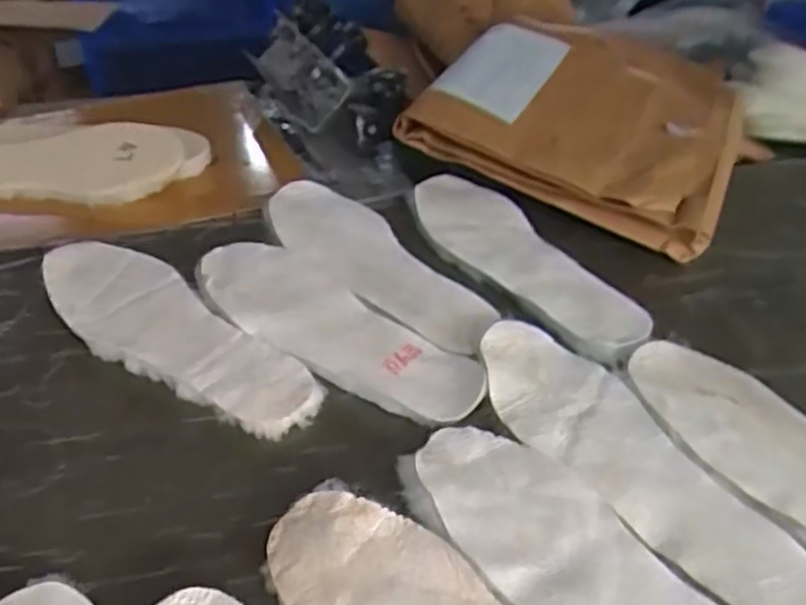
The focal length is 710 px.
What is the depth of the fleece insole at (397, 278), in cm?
60.4
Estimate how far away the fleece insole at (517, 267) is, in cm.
59.3
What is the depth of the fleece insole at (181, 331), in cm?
53.2
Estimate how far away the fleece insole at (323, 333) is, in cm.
53.3
